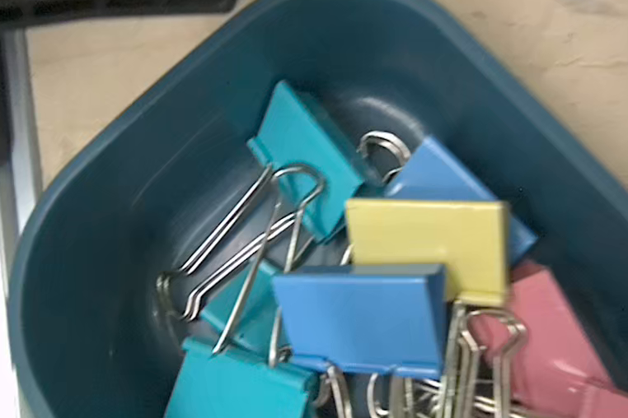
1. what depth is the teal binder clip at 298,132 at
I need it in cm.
Maybe 20.9 cm.
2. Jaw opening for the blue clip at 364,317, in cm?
Something like 3.4 cm.
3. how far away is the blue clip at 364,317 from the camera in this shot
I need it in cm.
About 16.9 cm from the camera.
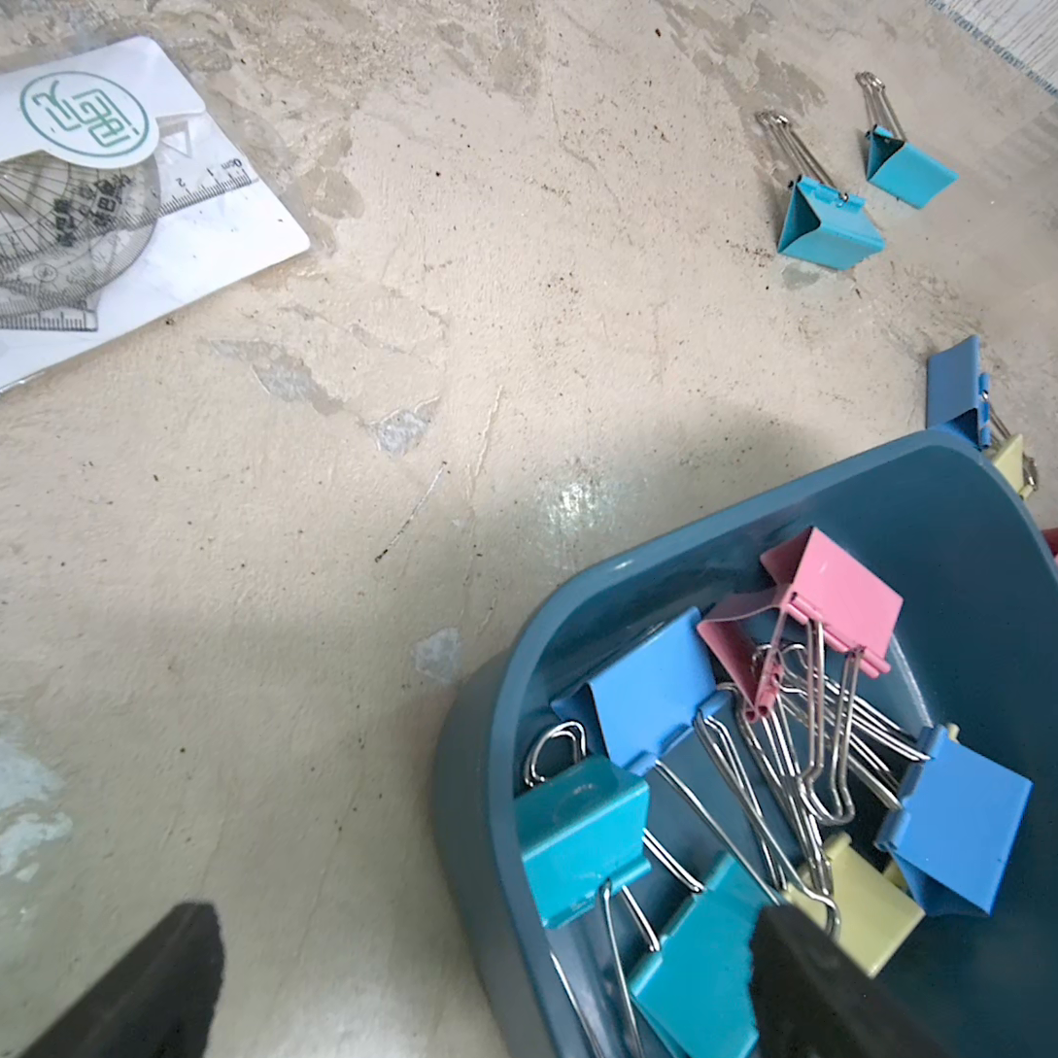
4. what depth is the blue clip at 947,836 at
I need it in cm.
Maybe 21.2 cm.
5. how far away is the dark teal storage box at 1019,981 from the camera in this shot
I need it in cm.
About 19.7 cm from the camera.
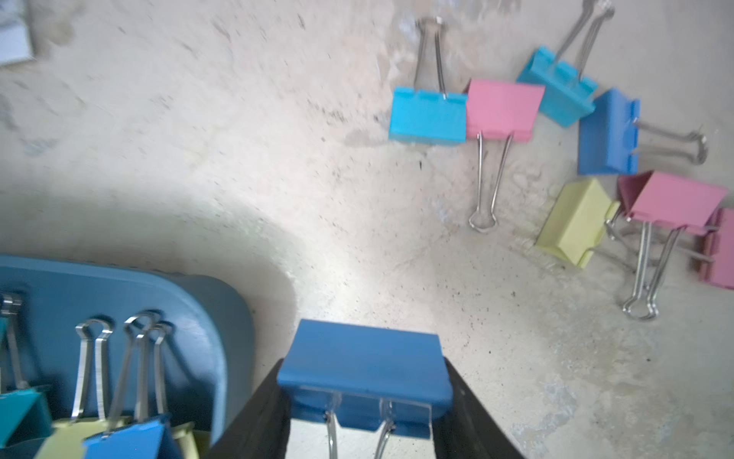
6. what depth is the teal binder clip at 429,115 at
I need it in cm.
Maybe 17.7 cm.
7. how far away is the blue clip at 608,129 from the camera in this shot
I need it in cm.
About 17.6 cm from the camera.
